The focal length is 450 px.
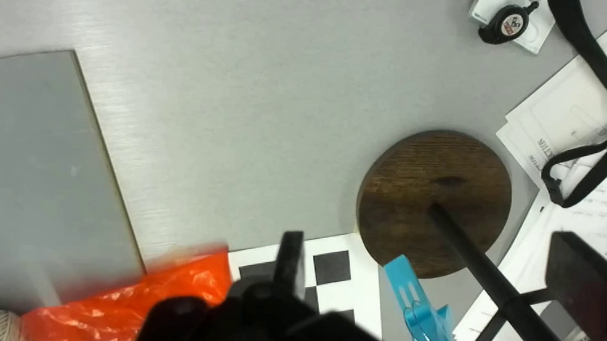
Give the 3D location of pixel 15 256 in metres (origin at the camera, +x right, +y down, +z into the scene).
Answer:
(-0.283, 0.086, 0.464)

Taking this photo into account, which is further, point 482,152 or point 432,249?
point 432,249

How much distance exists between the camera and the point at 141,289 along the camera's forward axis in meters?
0.470

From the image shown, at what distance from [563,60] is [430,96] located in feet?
0.444

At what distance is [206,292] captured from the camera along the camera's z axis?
482 mm

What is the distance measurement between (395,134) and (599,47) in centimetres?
20.7

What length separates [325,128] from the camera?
43.9 centimetres

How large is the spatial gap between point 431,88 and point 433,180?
91 millimetres

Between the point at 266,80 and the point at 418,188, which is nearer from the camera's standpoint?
the point at 266,80

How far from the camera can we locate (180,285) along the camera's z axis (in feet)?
1.552

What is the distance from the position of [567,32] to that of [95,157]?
1.479ft

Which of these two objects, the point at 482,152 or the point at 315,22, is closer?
the point at 315,22

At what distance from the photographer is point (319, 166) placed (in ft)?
1.488

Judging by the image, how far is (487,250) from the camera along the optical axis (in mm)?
488

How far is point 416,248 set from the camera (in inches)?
18.83

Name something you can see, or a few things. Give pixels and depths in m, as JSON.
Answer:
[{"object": "lanyard", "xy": [586, 47], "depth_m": 0.411}, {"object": "light blue clip", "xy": [405, 282], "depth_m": 0.364}, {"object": "slanting black pole", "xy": [476, 252], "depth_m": 0.363}]

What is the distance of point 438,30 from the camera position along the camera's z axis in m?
0.410

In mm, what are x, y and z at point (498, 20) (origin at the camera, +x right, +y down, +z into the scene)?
(169, -130, 386)
